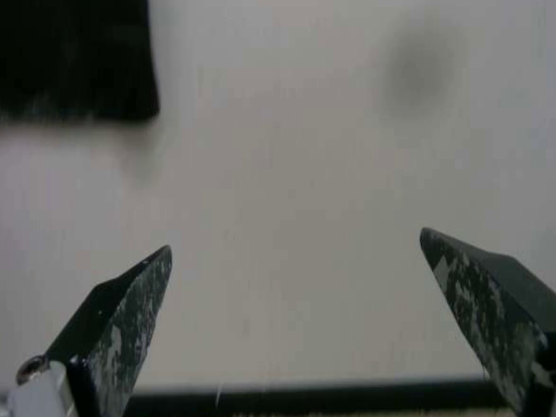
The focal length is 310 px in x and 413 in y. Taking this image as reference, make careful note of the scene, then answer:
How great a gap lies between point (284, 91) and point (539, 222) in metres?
0.455

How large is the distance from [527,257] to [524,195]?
0.088 meters

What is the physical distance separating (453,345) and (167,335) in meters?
0.518

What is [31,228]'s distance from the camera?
44.7cm

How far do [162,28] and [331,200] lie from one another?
0.294 meters

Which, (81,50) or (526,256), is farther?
(526,256)

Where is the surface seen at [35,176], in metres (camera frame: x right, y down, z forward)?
(-0.344, -0.034, 0.428)

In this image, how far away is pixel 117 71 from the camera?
0.386m

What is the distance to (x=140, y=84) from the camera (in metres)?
0.386

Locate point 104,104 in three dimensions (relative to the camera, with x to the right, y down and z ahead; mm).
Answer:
(-226, -101, 397)

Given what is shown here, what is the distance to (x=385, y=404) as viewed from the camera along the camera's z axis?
0.581 m

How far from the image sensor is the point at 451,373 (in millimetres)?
589

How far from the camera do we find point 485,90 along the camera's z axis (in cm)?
45.0

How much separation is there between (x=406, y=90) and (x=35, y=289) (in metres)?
0.608

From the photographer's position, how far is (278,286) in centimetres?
50.9

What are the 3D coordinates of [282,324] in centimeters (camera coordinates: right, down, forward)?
(0.7, 15.1, 53.1)

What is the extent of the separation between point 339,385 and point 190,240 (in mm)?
342

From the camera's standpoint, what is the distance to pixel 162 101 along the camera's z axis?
41.6 cm

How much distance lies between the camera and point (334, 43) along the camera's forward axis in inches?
16.40
